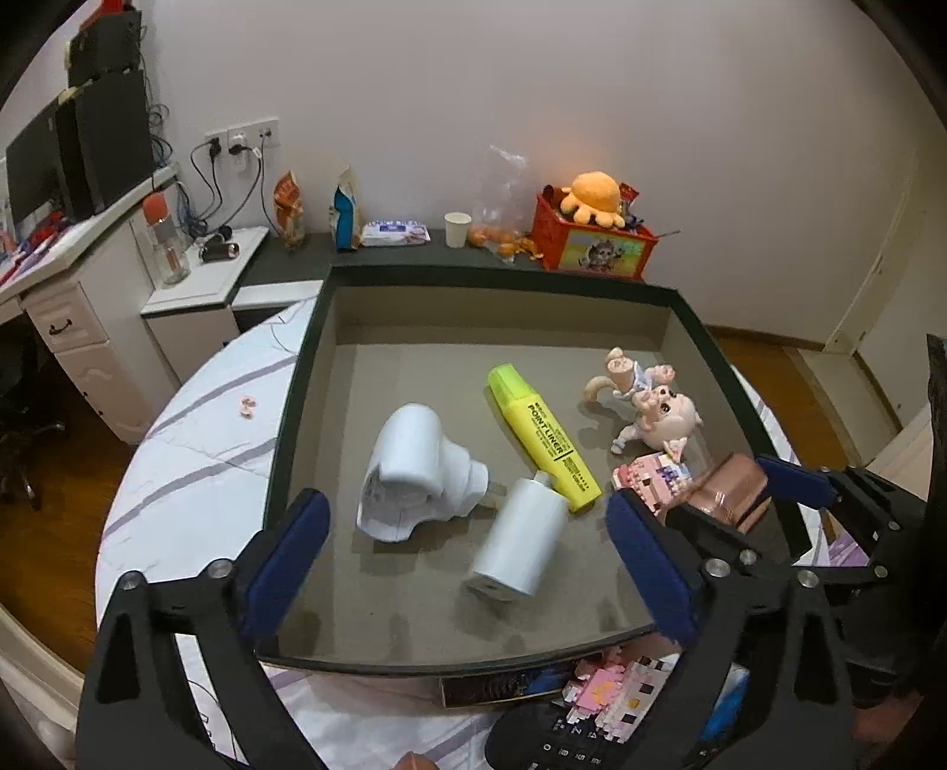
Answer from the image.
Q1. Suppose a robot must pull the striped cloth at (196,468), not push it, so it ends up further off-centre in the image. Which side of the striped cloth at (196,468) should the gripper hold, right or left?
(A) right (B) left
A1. B

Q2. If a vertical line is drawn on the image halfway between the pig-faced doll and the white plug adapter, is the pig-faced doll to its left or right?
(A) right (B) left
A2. A

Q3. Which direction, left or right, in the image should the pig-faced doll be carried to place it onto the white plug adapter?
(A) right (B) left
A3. B

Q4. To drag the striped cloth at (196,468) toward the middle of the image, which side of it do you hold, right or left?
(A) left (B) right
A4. B

